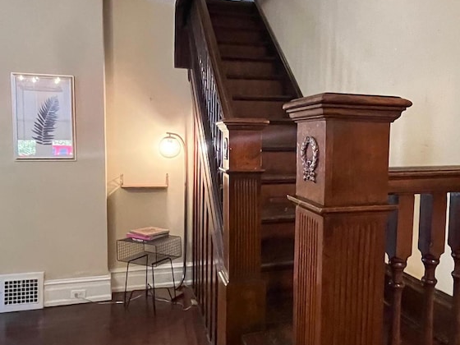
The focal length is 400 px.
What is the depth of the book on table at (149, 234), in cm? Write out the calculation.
Edge pixels: (125, 236), (169, 232)
Physical size ~ 36.8 cm
Size in the image = sqrt((169 - 125)**2 + (236 - 232)**2) = 44 px
Distance = focal length * physical size / size in the image = 400 * 36.8 / 44 = 334.5 cm
